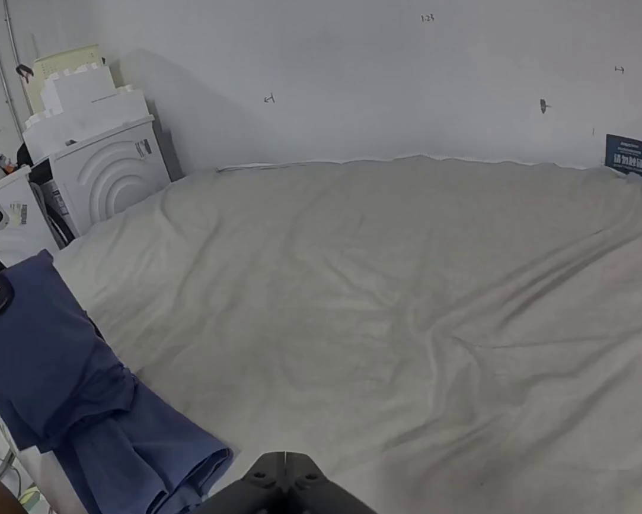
From the look of it, the spot at (366, 69) is 104.7 cm from the camera.
Looking at the spot at (193, 47) and the spot at (238, 180), what sits nearer the lens is the spot at (238, 180).
The spot at (334, 167) is at a depth of 102.5 cm.
The distance separating the spot at (334, 167) and the spot at (336, 32) is roughly 50.4 cm.
The estimated distance from the spot at (238, 180) to the spot at (20, 121) is 164.3 cm.
Relative to the camera, the spot at (20, 121) sits at a depth of 138.0 cm.
In the real scene, the spot at (193, 47) and the spot at (366, 69) are separated by 78.2 cm, point to point.
